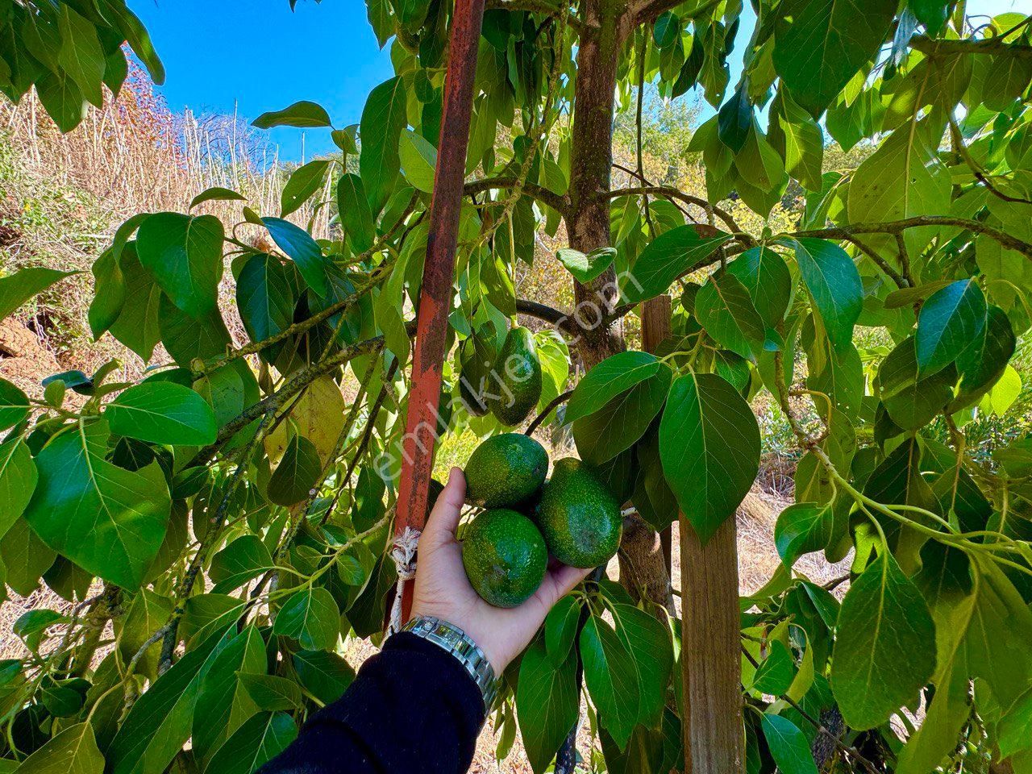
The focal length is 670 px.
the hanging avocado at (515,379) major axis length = 0.096 m.
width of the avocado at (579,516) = 0.065 m.
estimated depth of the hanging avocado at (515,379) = 0.648 m.
